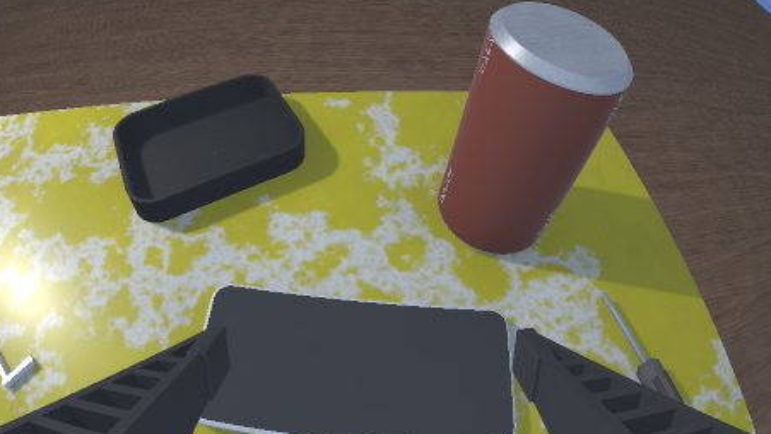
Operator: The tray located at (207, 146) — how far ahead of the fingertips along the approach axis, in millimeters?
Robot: about 147 mm
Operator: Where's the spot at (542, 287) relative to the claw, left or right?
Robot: right
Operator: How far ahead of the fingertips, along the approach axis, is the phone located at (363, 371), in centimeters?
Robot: about 5.1 cm
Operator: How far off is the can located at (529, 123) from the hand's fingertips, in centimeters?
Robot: about 10.6 cm
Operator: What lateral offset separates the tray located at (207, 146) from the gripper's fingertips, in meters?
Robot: left 0.103 m
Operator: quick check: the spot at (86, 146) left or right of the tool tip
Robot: left
